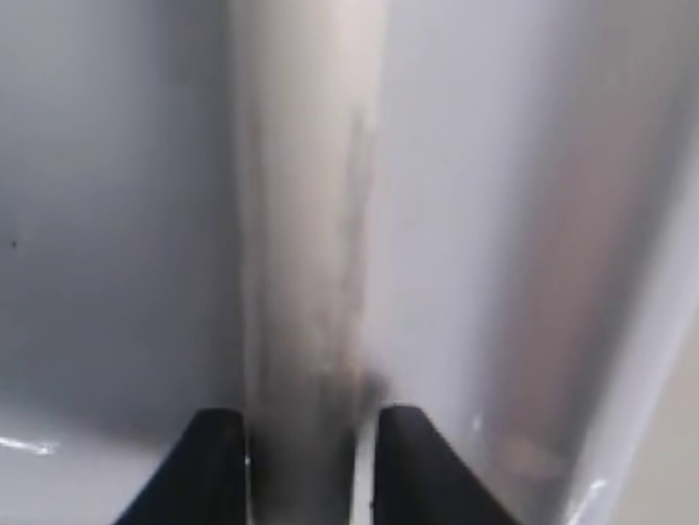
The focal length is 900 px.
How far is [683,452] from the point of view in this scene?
0.134 metres

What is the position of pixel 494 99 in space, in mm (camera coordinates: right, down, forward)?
(16, -18, 98)

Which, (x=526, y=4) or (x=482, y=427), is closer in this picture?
(x=526, y=4)

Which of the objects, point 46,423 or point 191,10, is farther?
point 46,423

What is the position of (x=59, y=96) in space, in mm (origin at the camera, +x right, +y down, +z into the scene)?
(-32, -18, 98)

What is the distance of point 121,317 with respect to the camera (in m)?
0.118

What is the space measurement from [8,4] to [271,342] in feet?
0.156

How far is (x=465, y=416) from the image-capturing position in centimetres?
13.0

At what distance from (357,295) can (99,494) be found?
0.063 m

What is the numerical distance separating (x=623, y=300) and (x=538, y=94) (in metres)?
0.033

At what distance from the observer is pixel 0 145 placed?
10.2cm

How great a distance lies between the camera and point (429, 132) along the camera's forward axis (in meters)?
0.100

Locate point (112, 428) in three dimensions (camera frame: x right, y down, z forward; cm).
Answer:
(-3.5, 2.4, 13.2)

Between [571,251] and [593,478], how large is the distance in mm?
43

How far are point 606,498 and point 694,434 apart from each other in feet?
0.056

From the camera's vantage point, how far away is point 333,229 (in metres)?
0.097

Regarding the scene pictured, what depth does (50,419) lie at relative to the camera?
13.2 cm

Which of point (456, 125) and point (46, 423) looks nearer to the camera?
point (456, 125)

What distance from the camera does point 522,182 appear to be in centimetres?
10.4

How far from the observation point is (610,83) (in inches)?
3.80

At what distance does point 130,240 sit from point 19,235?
14mm
